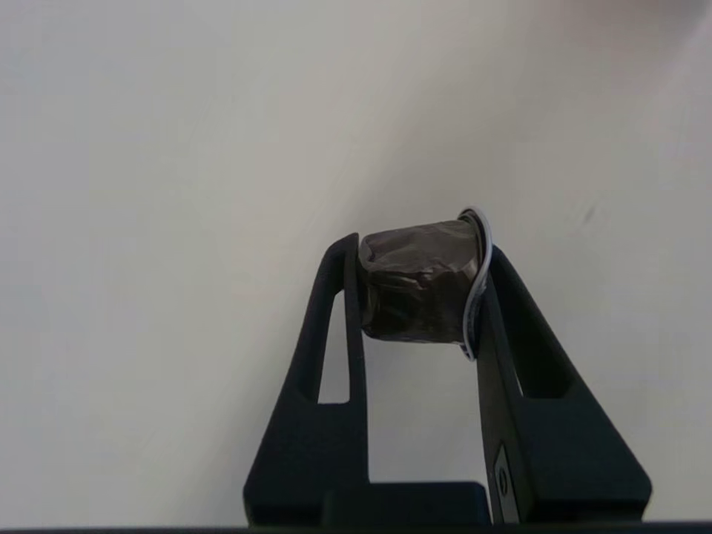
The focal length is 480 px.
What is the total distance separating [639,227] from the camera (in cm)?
19.5

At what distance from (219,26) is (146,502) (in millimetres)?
203

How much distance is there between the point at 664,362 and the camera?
0.665 feet

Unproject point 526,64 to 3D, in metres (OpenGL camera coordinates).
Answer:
(0.068, 0.081, -0.188)

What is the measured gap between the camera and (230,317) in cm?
20.3

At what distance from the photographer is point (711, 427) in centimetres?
20.6

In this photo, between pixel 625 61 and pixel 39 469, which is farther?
pixel 39 469

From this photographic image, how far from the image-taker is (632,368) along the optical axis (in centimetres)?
20.3

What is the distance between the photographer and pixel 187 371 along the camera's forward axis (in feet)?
0.68

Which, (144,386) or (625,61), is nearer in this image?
(625,61)

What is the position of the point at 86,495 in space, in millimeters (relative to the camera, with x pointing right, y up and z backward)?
(-118, -101, -214)

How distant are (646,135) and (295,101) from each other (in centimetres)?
14.4

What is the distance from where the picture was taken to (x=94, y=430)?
0.689 ft

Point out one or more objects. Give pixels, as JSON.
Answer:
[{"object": "capsule", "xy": [418, 282]}]

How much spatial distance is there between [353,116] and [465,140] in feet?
0.15

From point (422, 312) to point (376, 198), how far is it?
96mm

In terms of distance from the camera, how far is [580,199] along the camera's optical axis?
194mm
